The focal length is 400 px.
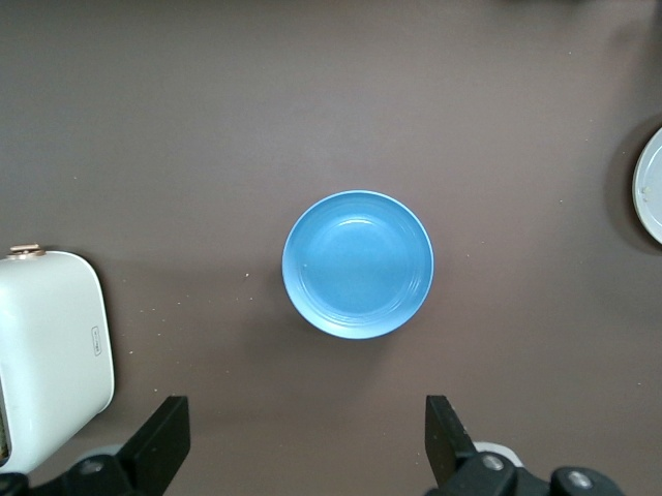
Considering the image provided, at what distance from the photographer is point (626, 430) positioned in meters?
0.596

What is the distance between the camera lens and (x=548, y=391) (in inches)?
22.99

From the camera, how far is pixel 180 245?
0.541m

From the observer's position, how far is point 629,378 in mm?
585

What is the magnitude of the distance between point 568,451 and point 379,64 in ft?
2.045

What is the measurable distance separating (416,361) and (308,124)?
1.181 feet

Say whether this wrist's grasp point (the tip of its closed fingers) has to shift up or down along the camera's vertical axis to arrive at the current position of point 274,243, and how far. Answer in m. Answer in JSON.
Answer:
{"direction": "up", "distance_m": 0.074}

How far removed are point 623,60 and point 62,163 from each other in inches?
29.56

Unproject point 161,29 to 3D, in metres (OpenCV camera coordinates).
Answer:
(-0.219, -0.283, 0.505)

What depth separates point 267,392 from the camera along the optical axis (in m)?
0.573

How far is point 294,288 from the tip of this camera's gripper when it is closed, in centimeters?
37.4

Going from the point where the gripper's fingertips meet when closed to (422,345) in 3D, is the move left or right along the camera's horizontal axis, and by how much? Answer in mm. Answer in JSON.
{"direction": "right", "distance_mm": 135}

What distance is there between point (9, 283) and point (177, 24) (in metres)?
0.362

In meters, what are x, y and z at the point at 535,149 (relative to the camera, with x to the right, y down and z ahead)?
(0.270, -0.139, 0.536)

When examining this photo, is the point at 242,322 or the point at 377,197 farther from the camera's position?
the point at 242,322

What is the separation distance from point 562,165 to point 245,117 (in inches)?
16.91

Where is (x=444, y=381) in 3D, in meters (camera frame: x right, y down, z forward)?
(0.159, 0.188, 0.578)

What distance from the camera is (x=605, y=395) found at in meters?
0.588

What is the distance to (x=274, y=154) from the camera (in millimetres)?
529

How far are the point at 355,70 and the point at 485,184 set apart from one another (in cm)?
23.0

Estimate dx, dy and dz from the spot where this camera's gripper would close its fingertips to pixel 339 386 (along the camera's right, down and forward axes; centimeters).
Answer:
(1.8, 13.2, 41.0)

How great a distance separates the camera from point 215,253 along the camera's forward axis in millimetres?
544

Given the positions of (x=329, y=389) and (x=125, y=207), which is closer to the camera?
(x=125, y=207)

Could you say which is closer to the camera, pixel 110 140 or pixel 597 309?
pixel 110 140

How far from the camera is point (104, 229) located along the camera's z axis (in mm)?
536
